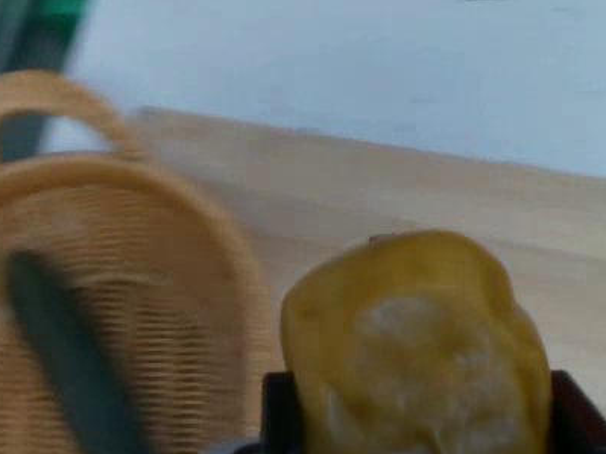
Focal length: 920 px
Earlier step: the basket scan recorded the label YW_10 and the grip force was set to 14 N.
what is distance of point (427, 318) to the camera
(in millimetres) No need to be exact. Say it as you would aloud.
one hundred fifty-eight millimetres
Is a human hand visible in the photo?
No, no human hand is visible in the photo.
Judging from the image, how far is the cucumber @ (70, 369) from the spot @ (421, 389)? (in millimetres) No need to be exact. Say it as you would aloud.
three hundred forty-one millimetres
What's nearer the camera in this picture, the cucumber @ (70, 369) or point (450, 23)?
the cucumber @ (70, 369)
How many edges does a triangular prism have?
A triangular prism has nine edges.
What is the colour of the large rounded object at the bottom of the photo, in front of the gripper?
The object is yellow.
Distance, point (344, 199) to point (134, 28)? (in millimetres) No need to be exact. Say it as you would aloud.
two hundred twenty-two millimetres
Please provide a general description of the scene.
A rounded, shiny object is close to the camera between dark gripper parts at the bottom of the view. To its left is a woven basket with an elongated dark green item inside. The background consists of a light wooden surface and a pale surface beyond it.
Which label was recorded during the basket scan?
The recorded label was YW_10.
